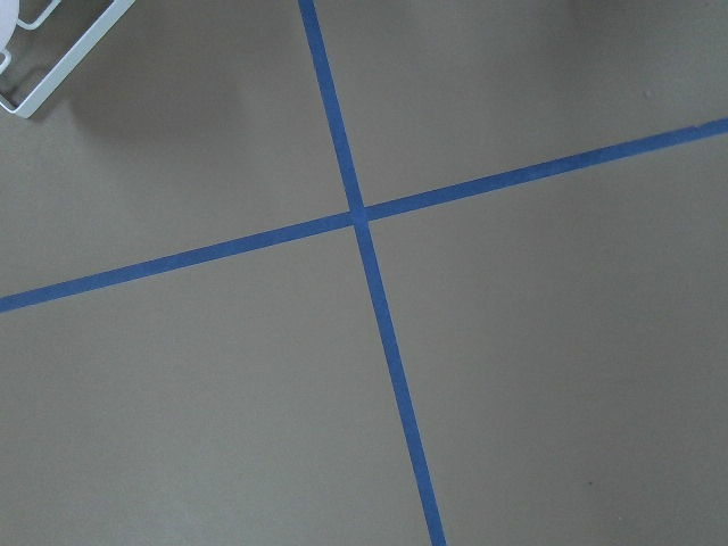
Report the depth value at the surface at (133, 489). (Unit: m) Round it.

0.37m

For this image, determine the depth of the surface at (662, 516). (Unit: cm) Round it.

37cm

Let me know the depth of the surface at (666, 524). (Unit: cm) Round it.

37cm

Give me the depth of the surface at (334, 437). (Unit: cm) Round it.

37cm

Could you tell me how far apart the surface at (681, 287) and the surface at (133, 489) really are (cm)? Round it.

41cm

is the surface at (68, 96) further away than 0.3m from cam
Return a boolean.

true

